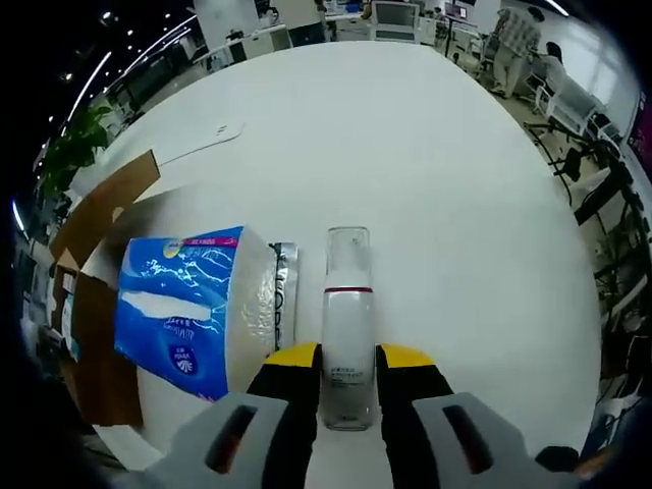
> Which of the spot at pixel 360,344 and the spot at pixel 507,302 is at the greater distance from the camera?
The spot at pixel 507,302, it's more distant.
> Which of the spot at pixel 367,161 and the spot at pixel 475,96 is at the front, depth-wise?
That's the spot at pixel 367,161.
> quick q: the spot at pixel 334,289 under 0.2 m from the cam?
yes
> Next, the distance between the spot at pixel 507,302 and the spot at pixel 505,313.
That's roughly 0.010 m.
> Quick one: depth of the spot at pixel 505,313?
Approximately 0.130 m.
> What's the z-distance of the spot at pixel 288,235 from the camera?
Roughly 0.171 m.
